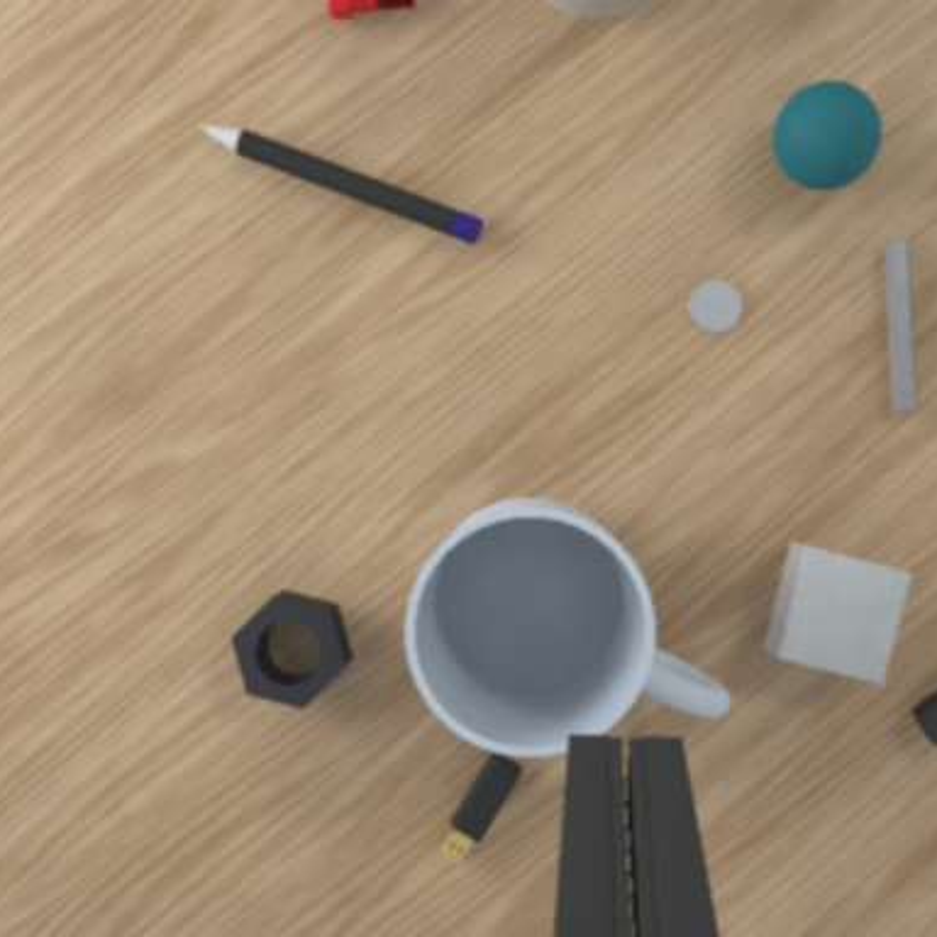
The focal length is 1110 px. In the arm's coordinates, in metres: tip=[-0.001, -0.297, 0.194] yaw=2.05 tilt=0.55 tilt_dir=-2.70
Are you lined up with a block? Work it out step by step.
Block: pixel (838, 613)
Going straight down, the gripper lands at: (560, 560)
Gap right in the picture ≈ 0.104 m
Gap up in the picture ≈ -0.015 m
Picture right, in the arm's axes = (cos(yaw), sin(yaw)) = (cos(2.05), sin(2.05)) = (-0.461, 0.887)
Picture up, in the arm's axes = (-sin(yaw), cos(yaw)) = (-0.887, -0.461)
Move = gap right × picture right + gap up × picture up = 0.104 × (-0.461, 0.887) + (-0.015) × (-0.887, -0.461) = (-0.035, 0.099) m
Goal = tip + move = (-0.001, -0.297) + (-0.035, 0.099) = (-0.036, -0.198) m
Distance to move = √((-0.035)² + 0.099²) = 0.105 m
Lined up (within 0.02 m)? 0.105 ≥ 0.02, so no
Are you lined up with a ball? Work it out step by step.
Ball: pixel (828, 135)
Going straight down, the gripper lands at: (560, 560)
Gap right in the picture ≈ 0.091 m
Gap up in the picture ≈ 0.159 m
Picture right, in the arm's axes = (cos(yaw), sin(yaw)) = (cos(2.05), sin(2.05)) = (-0.461, 0.887)
Picture up, in the arm's axes = (-sin(yaw), cos(yaw)) = (-0.887, -0.461)
Move = gap right × picture right + gap up × picture up = 0.091 × (-0.461, 0.887) + 0.159 × (-0.887, -0.461) = (-0.183, 0.007) m
Goal = tip + move = (-0.001, -0.297) + (-0.183, 0.007) = (-0.184, -0.290) m
Distance to move = √((-0.183)² + 0.007²) = 0.183 m
Lined up (within 0.02 m)? 0.183 ≥ 0.02, so no
